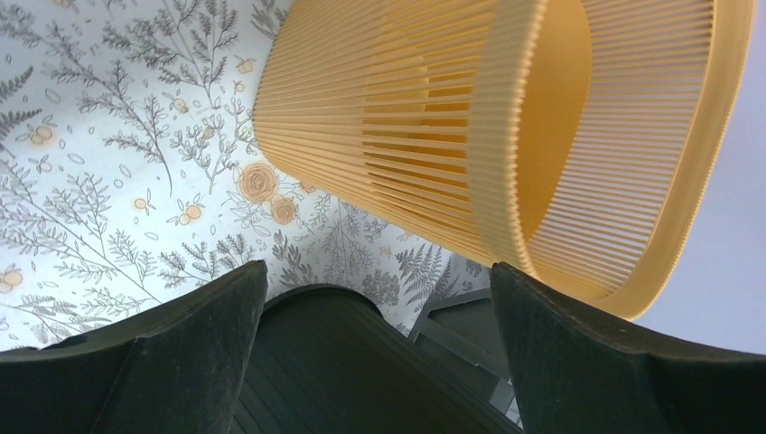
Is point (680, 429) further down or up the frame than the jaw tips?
Down
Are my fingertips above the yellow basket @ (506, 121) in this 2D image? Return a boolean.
False
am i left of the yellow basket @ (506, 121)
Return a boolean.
True
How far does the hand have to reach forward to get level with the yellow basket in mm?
19 mm
